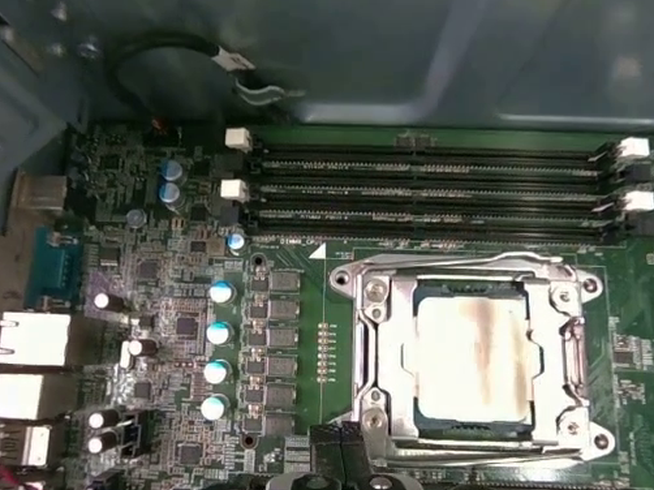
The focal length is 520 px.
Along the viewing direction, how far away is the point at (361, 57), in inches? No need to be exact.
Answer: 7 in
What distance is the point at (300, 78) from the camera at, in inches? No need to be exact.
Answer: 7 in
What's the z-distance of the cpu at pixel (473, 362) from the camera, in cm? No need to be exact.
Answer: 18 cm
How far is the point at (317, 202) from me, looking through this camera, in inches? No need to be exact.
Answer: 8 in
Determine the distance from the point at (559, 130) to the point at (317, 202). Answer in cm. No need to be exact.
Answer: 10 cm
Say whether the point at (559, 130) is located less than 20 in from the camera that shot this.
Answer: yes
